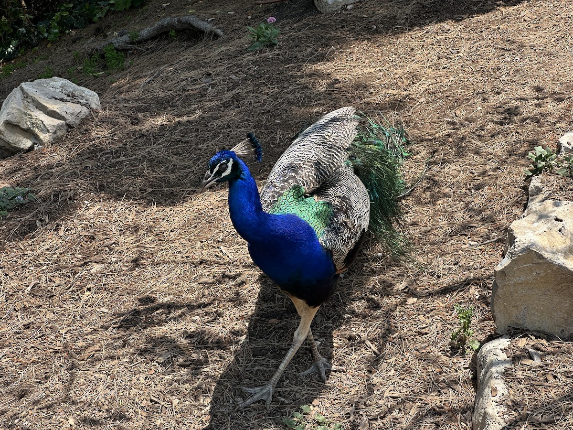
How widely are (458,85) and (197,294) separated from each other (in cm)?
311

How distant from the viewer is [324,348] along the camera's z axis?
3.14 metres

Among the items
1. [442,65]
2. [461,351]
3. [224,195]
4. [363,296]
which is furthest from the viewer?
[442,65]

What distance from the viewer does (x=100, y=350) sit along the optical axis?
318 cm

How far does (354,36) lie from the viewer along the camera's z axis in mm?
5828

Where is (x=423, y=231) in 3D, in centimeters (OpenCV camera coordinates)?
(96, 12, 364)

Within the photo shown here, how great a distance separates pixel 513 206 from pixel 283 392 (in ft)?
6.50

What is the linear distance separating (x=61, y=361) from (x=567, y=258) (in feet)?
9.37

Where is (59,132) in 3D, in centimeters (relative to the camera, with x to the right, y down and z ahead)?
(-219, -80, 500)

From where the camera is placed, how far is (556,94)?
436 cm

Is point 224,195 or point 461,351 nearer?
point 461,351

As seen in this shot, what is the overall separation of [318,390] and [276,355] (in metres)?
0.36

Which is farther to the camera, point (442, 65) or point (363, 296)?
point (442, 65)

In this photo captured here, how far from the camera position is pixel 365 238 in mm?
3670

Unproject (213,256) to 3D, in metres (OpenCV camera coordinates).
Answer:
(-0.53, 0.30, 3.77)

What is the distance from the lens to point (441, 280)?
3287 millimetres

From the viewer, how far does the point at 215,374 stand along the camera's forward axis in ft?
9.95

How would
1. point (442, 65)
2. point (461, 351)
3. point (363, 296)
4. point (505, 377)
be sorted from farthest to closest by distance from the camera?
point (442, 65), point (363, 296), point (461, 351), point (505, 377)

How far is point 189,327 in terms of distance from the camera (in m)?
3.30

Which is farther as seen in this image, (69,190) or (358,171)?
(69,190)

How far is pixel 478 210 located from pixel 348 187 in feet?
3.44

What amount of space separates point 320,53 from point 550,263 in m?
3.89

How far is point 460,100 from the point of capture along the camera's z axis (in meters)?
4.65
